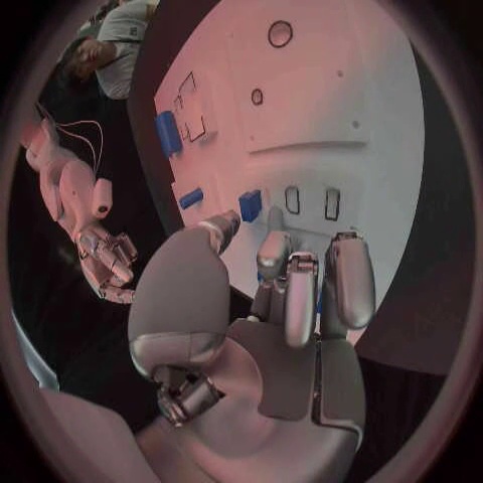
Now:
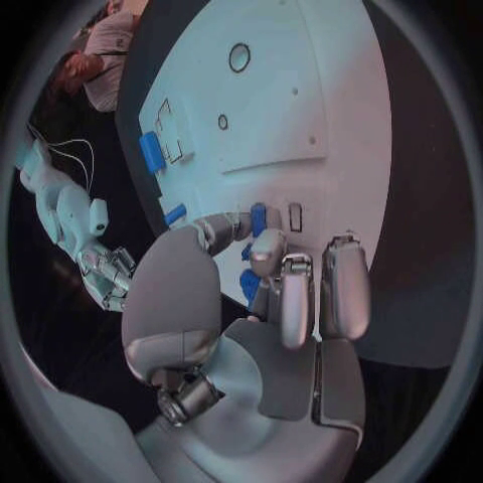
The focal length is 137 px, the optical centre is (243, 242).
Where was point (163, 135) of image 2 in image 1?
[183, 113]
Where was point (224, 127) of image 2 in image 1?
[258, 102]
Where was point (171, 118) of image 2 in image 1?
[195, 93]
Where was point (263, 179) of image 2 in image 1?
[298, 160]
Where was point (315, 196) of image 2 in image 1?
[354, 183]
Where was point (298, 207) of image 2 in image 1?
[335, 193]
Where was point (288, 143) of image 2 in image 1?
[329, 124]
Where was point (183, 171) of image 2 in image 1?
[203, 152]
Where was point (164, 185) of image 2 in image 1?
[179, 169]
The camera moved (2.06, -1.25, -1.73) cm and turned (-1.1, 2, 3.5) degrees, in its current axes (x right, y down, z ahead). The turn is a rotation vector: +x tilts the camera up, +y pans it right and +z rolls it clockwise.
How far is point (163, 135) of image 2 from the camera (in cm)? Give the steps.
Same point in image 1: (183, 113)
Lens distortion: too large to triangulate
Estimated depth: about 15.4 cm
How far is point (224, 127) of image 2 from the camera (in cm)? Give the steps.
Same point in image 1: (258, 102)
Lens distortion: too large to triangulate
Estimated depth: about 10.9 cm
